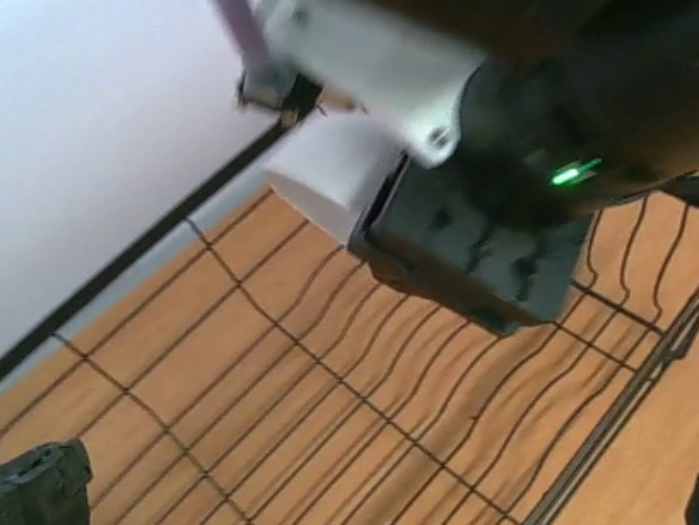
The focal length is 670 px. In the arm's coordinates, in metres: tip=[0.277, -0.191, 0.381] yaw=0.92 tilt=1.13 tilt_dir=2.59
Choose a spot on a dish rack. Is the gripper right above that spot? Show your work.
Dish rack: at (332, 464)
Spot straight below the gripper: below the picture
Gap right in the picture ≈ -0.126 m
Gap up in the picture ≈ 0.144 m
Picture right, in the arm's axes = (cos(yaw), sin(yaw)) = (cos(0.92), sin(0.92)) = (0.606, 0.796)
Picture up, in the arm's axes = (-sin(yaw), cos(yaw)) = (-0.796, 0.606)
Move = gap right × picture right + gap up × picture up = -0.126 × (0.606, 0.796) + 0.144 × (-0.796, 0.606) = (-0.191, -0.013) m
Target = tip + move = (0.277, -0.191) + (-0.191, -0.013) = (0.086, -0.204) m
Distance to move = √((-0.191)² + (-0.013)²) = 0.191 m
Lined up (within 0.02 m)? 0.191 ≥ 0.02, so no
